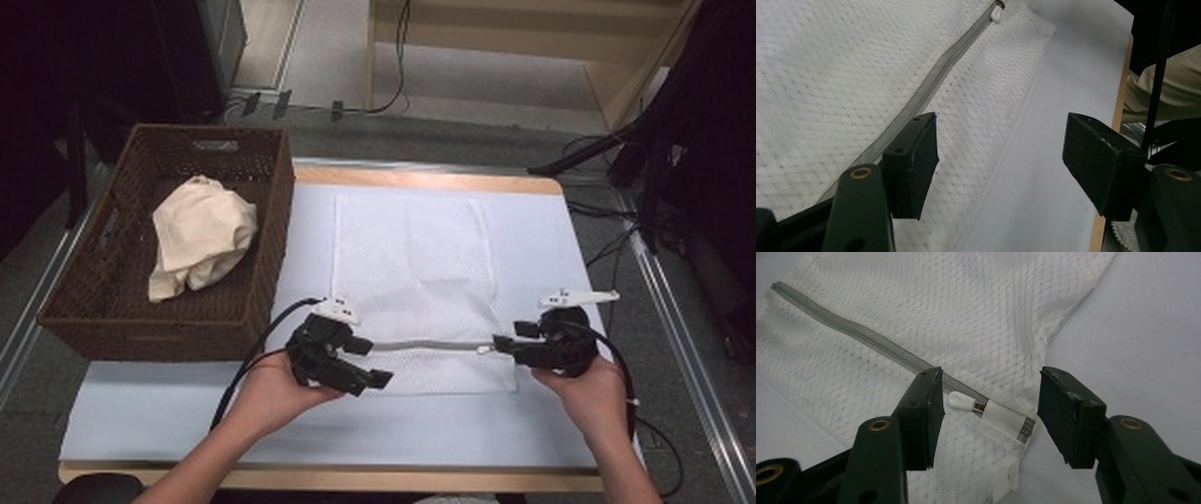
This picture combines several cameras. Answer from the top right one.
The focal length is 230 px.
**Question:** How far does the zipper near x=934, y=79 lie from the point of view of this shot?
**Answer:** 19 cm

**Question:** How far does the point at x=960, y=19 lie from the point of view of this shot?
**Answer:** 23 cm

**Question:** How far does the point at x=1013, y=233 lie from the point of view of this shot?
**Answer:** 16 cm

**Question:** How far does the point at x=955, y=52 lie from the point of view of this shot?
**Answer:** 20 cm

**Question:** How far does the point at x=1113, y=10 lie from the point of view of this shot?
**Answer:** 34 cm

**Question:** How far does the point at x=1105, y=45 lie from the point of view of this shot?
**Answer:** 29 cm

